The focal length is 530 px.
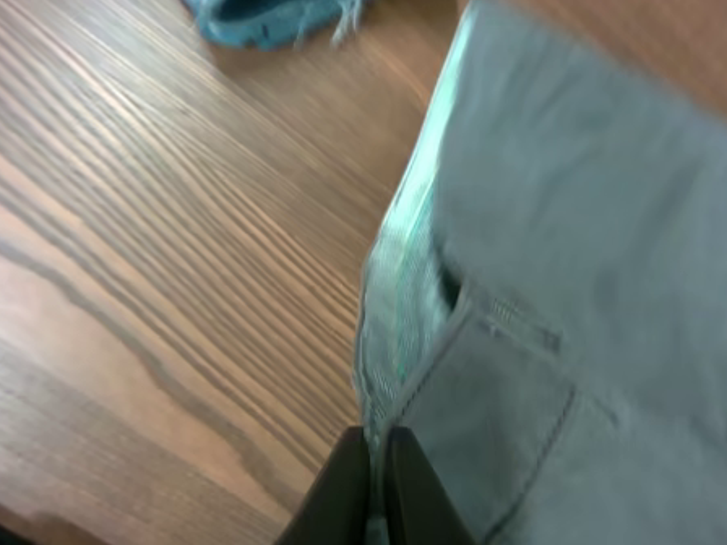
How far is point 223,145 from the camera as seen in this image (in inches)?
12.71

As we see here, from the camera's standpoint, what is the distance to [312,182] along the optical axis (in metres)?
0.337

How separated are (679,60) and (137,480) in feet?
1.602

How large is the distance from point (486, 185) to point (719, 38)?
0.865 ft

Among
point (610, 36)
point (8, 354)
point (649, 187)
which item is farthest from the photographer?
point (610, 36)

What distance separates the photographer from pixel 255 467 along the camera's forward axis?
337 millimetres

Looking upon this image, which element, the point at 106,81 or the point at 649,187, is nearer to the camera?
the point at 106,81

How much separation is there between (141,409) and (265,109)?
7.76 inches

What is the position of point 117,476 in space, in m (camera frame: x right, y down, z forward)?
(-0.147, 0.122, 0.319)

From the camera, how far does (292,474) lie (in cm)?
34.3

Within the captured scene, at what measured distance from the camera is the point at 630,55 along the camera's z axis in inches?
15.30

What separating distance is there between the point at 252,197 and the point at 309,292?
0.070m

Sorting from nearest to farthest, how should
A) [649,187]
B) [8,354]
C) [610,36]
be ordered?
1. [8,354]
2. [649,187]
3. [610,36]

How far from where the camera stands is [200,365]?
0.327 meters

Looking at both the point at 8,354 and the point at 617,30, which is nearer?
the point at 8,354

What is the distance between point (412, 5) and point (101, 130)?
8.33 inches

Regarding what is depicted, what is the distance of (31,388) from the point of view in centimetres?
30.6

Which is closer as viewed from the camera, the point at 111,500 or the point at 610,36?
the point at 111,500

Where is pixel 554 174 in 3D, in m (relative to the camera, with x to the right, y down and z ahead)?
(0.122, -0.063, 0.331)

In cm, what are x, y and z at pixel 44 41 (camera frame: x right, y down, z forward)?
(-17.9, -13.0, 29.8)

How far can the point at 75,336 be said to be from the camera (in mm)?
309

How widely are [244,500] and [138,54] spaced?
11.00 inches

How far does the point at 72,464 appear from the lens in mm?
313
